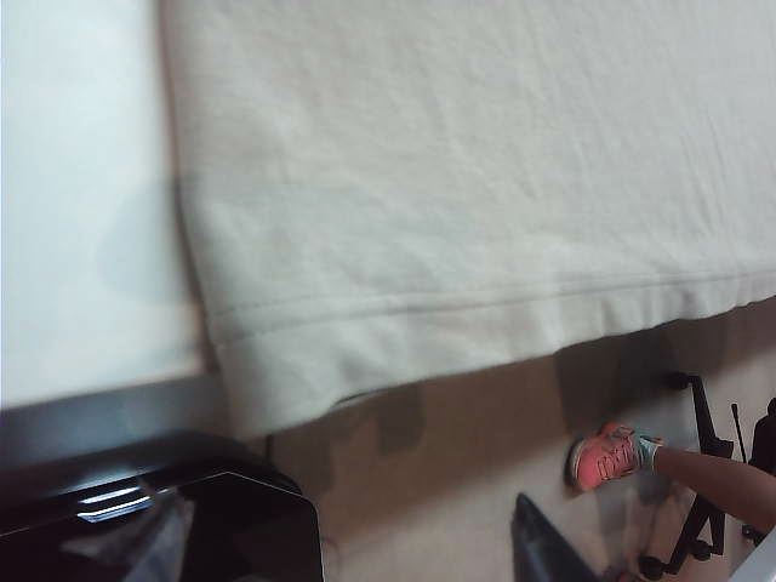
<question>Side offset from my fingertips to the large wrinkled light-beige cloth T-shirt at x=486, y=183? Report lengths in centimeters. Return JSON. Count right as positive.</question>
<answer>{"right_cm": 3.7}</answer>
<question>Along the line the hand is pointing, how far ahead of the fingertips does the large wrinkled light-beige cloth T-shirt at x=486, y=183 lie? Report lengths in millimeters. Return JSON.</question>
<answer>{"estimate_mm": 109}</answer>
